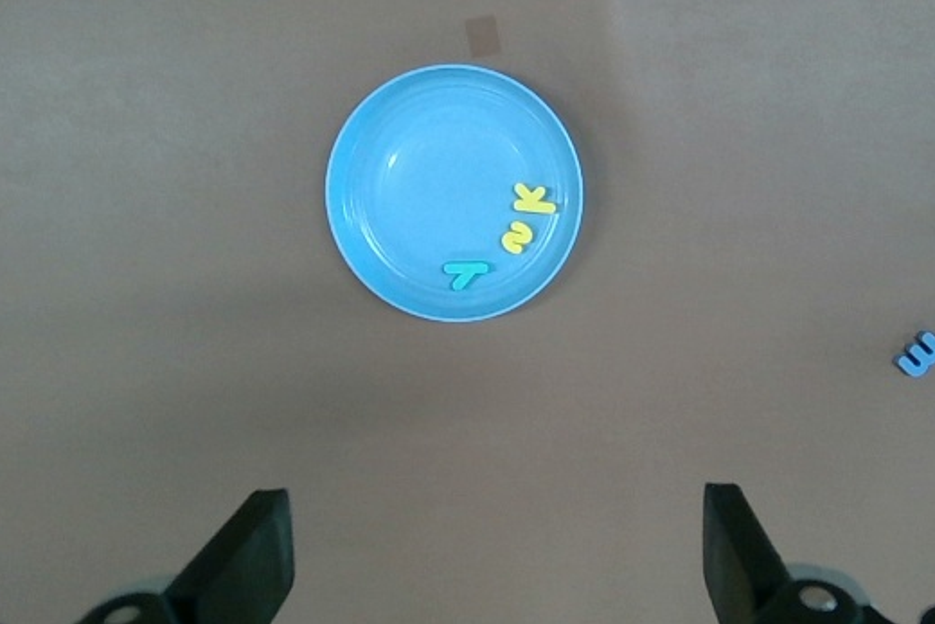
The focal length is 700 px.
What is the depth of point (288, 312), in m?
0.571
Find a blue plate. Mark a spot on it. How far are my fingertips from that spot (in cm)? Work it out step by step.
Where the fingertips would meet: pixel (501, 499), depth: about 16.4 cm
Blue plate: pixel (445, 223), depth: about 55.7 cm
Ahead = object depth - fingertip depth = 55.7 - 16.4 = 39.3 cm
Right of the fingertips: about -6.9 cm
Down from the fingertips: about -7.2 cm
Distance = sqrt(ahead^2 + right^2 + down^2) = sqrt(39.3^2 + (-6.9)^2 + (-7.2)^2) = 40.5 cm
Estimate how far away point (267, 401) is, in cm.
58.1
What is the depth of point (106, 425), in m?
0.584
